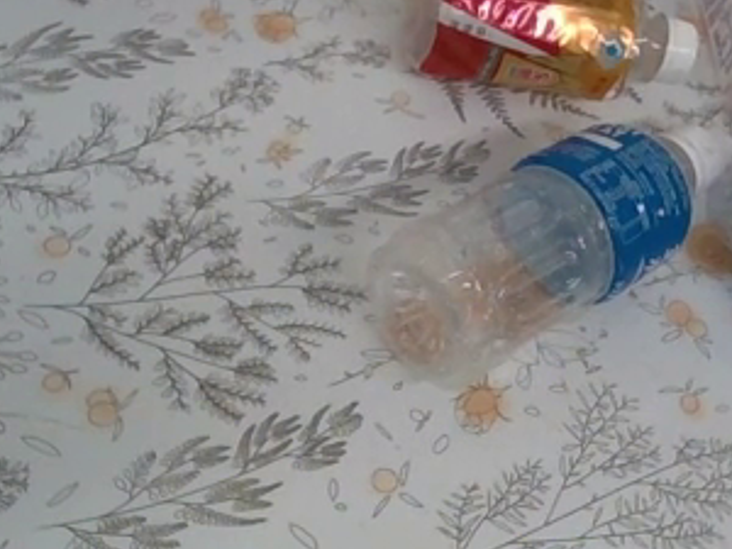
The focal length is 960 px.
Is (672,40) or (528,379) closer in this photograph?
(528,379)

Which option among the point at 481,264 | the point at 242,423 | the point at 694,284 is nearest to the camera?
the point at 481,264

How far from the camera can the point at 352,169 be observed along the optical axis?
41.3 cm

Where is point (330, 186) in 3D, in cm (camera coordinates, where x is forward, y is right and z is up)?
(40.6, -1.4, 3.7)

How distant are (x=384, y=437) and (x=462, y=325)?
0.055 metres

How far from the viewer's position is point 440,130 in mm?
433

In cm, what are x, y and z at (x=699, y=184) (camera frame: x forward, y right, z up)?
(42.2, 15.1, 4.1)

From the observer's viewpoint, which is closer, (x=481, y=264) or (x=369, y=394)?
(x=481, y=264)

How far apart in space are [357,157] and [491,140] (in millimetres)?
64

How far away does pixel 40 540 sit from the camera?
1.040 feet

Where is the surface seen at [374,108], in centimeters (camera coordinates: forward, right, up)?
(43.2, 0.5, 7.4)

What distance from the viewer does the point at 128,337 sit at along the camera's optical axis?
14.05 inches

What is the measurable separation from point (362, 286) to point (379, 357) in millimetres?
31

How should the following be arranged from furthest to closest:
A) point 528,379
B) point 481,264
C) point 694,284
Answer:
point 694,284 → point 528,379 → point 481,264

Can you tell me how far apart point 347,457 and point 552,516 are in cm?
7.9

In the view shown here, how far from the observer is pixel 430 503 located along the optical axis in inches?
13.54

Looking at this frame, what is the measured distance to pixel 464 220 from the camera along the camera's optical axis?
0.335 meters

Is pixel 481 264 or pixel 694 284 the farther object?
pixel 694 284

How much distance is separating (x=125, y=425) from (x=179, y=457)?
0.022m

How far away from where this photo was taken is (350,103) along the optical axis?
0.431m

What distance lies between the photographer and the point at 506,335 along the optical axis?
336 millimetres

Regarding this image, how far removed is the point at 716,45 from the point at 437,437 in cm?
26.8

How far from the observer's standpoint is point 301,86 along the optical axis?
431 millimetres
